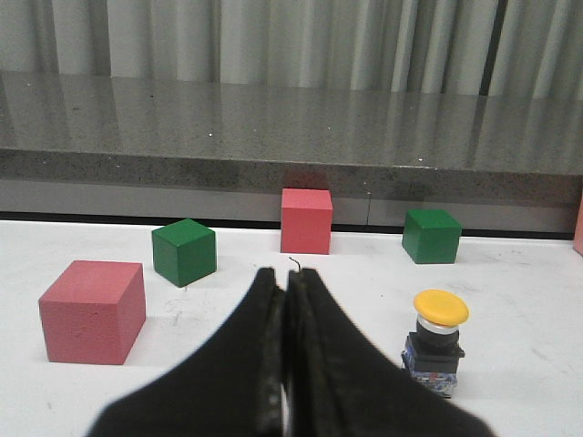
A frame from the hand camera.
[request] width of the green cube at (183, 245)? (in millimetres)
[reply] 64 millimetres
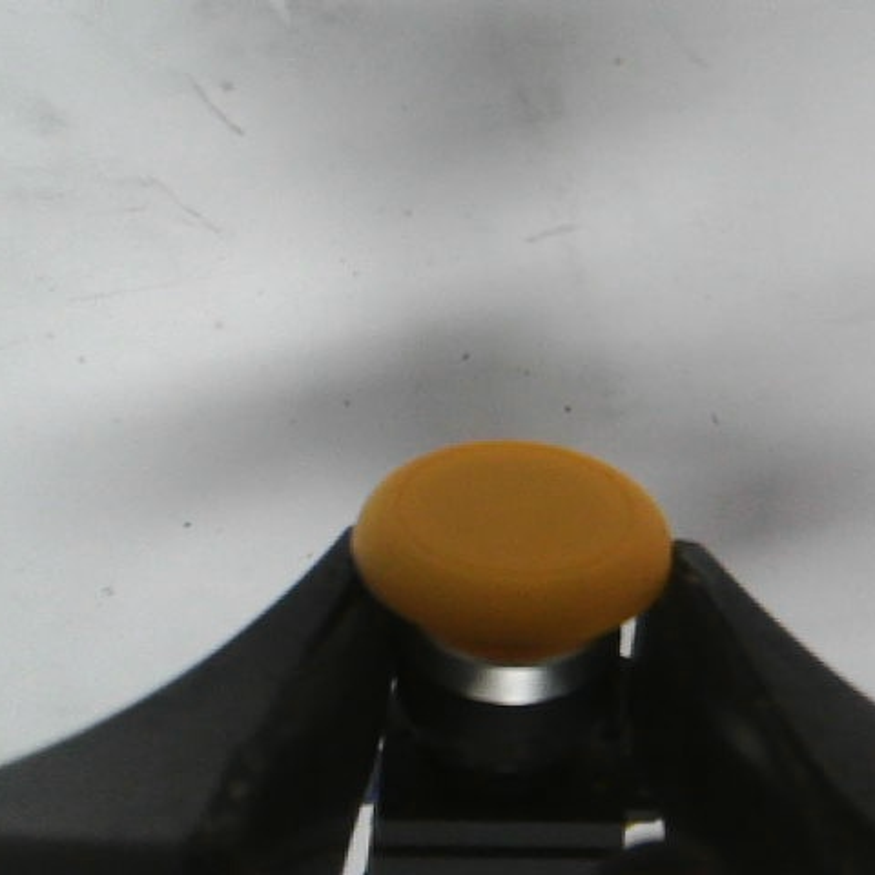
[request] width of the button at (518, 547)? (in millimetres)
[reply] 38 millimetres
